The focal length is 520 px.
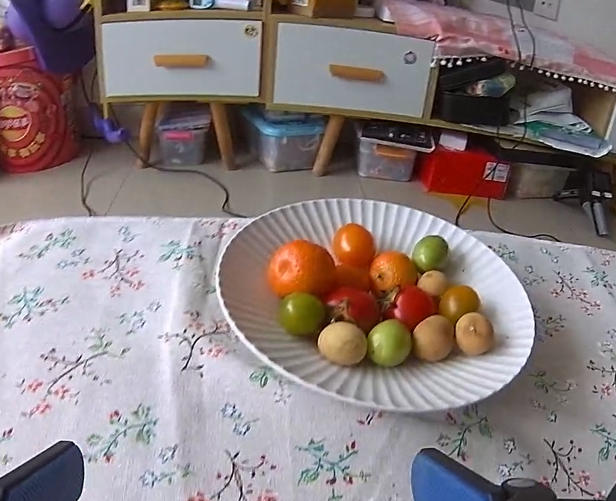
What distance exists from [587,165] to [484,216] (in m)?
0.389

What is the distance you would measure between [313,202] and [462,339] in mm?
161

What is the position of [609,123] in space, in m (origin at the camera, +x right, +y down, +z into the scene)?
(0.805, -0.364, 1.174)

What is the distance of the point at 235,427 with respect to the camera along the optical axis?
0.267 meters

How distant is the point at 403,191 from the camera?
1.264 meters

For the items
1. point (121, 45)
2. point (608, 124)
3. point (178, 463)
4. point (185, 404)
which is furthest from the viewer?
point (608, 124)

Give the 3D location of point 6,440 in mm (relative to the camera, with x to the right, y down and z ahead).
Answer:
(-167, 102, 235)

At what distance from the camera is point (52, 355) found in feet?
0.958

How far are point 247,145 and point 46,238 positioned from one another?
37.39 inches

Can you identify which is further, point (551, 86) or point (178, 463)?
point (551, 86)

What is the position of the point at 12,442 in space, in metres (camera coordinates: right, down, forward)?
(-0.163, 0.102, 0.235)

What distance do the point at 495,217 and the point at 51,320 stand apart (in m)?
1.116

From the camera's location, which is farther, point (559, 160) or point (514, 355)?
point (559, 160)

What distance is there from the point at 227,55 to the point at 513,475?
40.21 inches

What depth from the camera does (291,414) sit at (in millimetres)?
277

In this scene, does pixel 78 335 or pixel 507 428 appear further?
pixel 78 335

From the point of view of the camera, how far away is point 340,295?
1.007ft

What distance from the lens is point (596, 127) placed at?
1.213 m

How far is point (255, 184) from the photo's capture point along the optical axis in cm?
120.6

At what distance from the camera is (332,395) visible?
240mm

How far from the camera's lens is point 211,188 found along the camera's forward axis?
1171 millimetres

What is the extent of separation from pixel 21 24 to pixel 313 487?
3.880ft

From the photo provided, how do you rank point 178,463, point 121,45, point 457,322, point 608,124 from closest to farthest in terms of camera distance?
point 178,463 < point 457,322 < point 121,45 < point 608,124
